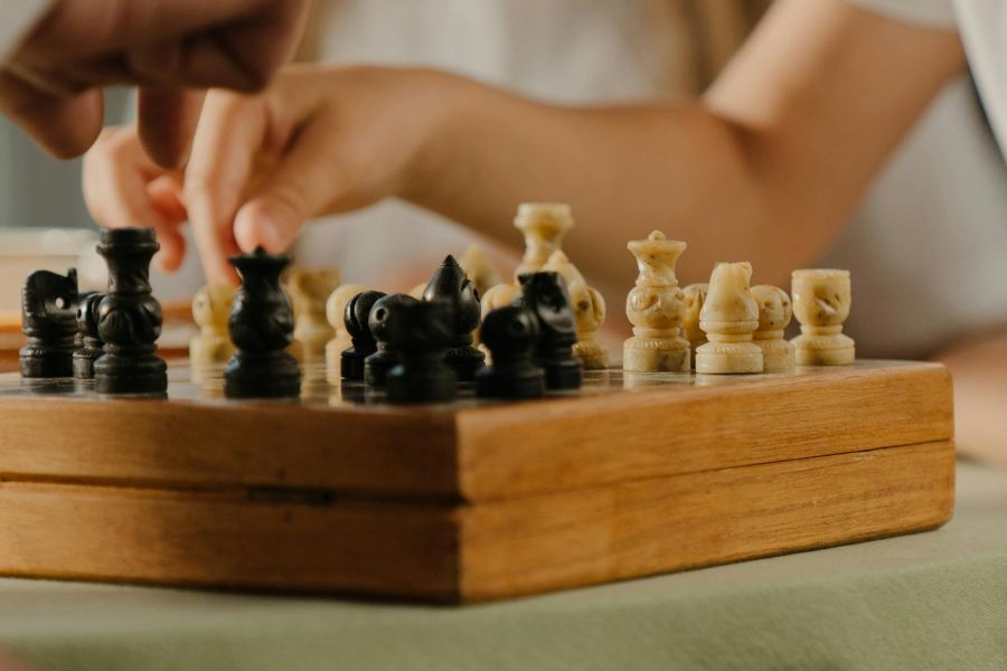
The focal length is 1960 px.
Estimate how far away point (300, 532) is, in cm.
70.2
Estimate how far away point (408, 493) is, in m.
0.69
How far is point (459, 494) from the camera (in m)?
0.68
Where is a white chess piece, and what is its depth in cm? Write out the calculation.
Position in the image: (656, 309)
Opposite edges: (656, 230), (656, 371)
Size in pixels = 371 − 230 = 141 px
Real size ≈ 6.1 cm
Distance = focal length × real size / size in pixels = 1960 × 6.1 / 141 = 84.8 cm
